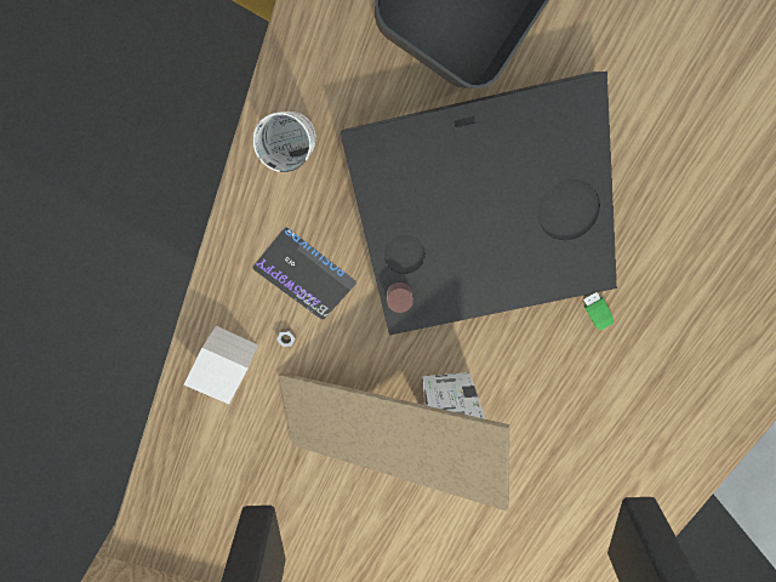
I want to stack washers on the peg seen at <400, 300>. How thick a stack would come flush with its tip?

1.5 cm

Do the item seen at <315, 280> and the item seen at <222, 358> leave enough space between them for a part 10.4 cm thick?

no

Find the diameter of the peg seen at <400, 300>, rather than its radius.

2.3 cm

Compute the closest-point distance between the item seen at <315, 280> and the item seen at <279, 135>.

6.4 cm

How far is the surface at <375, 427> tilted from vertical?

61 deg

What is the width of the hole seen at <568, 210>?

5.4 cm

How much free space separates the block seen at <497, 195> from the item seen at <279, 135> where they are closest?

2.1 cm

